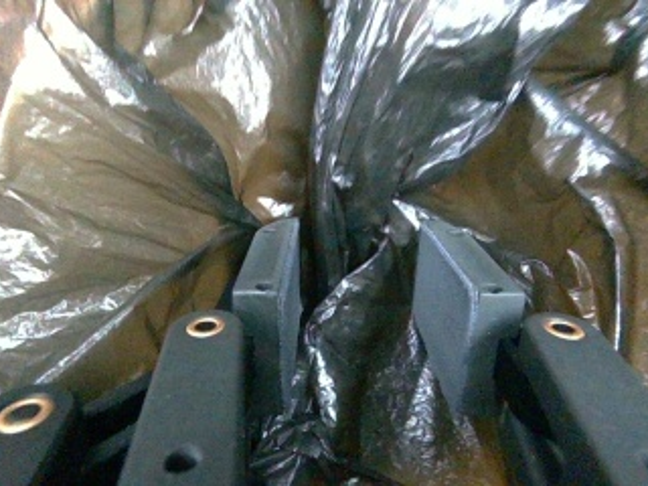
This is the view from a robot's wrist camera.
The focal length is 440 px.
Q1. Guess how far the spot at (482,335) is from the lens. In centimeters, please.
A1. About 7.4 centimeters.

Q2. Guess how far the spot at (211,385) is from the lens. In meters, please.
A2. About 0.057 meters.

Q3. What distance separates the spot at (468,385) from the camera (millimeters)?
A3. About 77 millimeters.

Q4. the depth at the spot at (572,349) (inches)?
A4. About 2.5 inches.

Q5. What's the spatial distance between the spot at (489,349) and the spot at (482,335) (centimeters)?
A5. About 0.3 centimeters.

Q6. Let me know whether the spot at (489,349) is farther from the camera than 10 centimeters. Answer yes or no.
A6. No.

